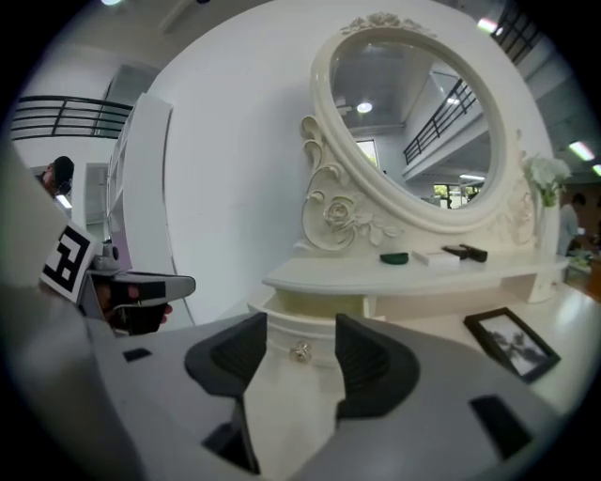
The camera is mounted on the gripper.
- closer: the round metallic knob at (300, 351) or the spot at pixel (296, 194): the round metallic knob at (300, 351)
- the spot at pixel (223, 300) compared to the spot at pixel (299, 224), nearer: the spot at pixel (299, 224)
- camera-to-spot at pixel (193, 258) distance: 58 cm
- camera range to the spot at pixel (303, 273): 23 cm
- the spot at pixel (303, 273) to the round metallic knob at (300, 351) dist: 12 cm
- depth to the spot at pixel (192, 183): 50 cm
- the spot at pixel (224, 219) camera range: 46 cm
